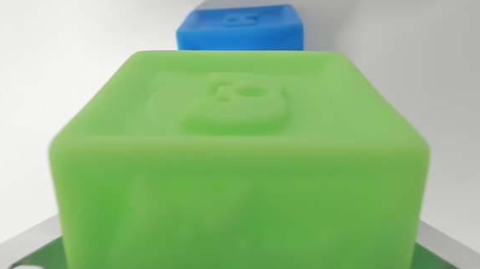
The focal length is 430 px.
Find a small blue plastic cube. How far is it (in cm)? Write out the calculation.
Location: (272, 26)
Edge pixels: (179, 27), (302, 27)
Size in pixels = 302 − 179 = 123 px
Physical size ≈ 5.3 cm
Distance = focal length × physical size ÷ size in pixels = 430 × 5.3 ÷ 123 = 18.5 cm
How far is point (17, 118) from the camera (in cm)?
24.3
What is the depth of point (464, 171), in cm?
25.2
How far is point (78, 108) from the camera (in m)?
0.241
